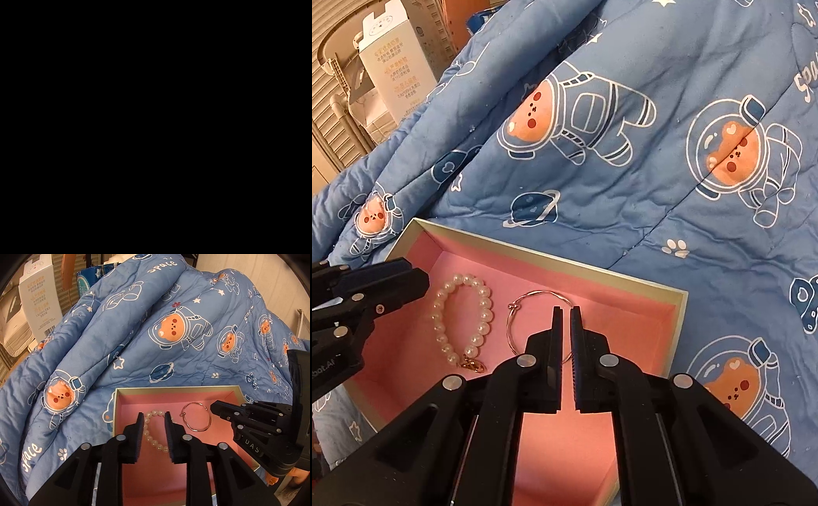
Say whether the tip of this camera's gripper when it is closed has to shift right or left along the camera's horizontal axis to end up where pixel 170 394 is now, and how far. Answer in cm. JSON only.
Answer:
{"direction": "right", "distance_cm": 2.3}

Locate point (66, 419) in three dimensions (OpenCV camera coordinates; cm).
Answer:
(-13.8, 5.5, 14.1)

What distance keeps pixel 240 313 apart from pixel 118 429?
0.321m

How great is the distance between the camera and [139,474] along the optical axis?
0.127 meters

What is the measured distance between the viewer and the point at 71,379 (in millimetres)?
132

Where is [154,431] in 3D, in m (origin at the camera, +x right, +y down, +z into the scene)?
(-0.001, 0.067, 0.163)

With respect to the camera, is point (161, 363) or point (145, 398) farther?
point (161, 363)

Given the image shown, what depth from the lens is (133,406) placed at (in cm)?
17.9

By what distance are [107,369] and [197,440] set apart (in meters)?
0.167

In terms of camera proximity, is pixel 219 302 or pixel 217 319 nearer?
pixel 219 302

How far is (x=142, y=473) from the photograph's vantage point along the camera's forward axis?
12.8 centimetres

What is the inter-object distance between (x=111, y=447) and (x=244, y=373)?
1.107 feet

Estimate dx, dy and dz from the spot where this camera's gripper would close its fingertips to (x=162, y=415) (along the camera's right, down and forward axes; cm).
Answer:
(1.1, 1.3, 4.6)

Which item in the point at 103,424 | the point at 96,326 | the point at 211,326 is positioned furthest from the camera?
the point at 211,326

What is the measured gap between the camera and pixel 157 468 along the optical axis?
13.4 cm

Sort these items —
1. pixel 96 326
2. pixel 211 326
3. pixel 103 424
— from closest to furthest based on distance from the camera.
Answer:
pixel 96 326
pixel 103 424
pixel 211 326

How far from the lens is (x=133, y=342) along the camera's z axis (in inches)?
7.25

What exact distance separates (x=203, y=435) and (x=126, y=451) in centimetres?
14.3

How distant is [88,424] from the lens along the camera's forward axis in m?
0.148

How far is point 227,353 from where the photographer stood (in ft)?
0.752

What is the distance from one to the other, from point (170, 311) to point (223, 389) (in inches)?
6.10

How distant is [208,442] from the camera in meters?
0.160

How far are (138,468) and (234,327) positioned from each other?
12.33 inches

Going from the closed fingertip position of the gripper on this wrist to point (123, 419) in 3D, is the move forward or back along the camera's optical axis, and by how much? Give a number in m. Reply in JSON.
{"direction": "forward", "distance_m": 0.036}

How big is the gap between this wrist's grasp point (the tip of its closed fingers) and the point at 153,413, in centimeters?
4.6

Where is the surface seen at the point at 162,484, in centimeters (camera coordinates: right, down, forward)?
(1.0, 13.7, 12.0)
